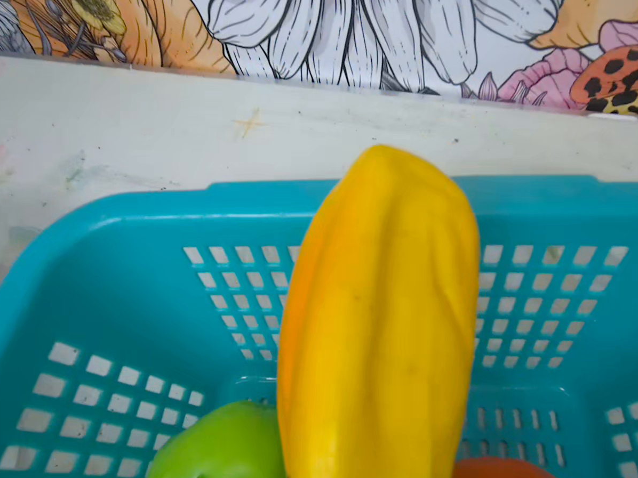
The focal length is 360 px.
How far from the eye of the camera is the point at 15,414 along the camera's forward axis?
0.397ft

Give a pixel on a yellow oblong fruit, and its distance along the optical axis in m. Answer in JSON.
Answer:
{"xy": [379, 355], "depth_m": 0.066}

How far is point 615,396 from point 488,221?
0.109m

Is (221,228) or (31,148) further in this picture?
(31,148)

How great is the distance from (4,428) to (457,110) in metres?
0.314

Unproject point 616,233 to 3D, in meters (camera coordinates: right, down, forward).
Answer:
(0.100, -0.002, 0.108)

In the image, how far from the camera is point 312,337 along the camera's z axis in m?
0.068

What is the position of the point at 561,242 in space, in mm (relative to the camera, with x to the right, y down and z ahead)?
(84, 1, 114)

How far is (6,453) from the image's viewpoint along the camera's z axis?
118 millimetres

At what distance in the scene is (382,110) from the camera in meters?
0.313

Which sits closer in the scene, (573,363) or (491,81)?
(573,363)

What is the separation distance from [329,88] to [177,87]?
0.488 ft

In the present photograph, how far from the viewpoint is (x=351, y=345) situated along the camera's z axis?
0.065 meters

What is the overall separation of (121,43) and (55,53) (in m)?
0.109

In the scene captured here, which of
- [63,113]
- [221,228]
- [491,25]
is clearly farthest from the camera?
[63,113]

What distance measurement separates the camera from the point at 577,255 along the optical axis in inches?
4.70

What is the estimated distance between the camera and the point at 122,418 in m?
0.151

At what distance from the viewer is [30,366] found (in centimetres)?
12.8
